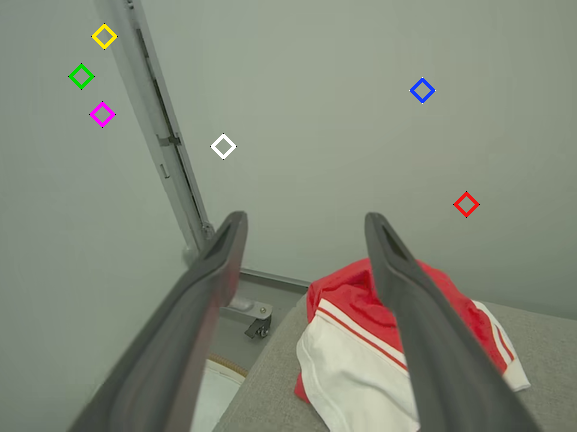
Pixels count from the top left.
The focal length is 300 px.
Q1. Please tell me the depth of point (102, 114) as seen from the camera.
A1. approx. 53.3 centimetres

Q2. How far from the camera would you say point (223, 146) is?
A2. approx. 71.9 centimetres

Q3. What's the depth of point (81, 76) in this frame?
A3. approx. 49.1 centimetres

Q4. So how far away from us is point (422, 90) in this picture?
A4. approx. 47.0 centimetres

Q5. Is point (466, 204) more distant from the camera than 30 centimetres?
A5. yes

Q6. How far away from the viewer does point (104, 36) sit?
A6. approx. 51.7 centimetres

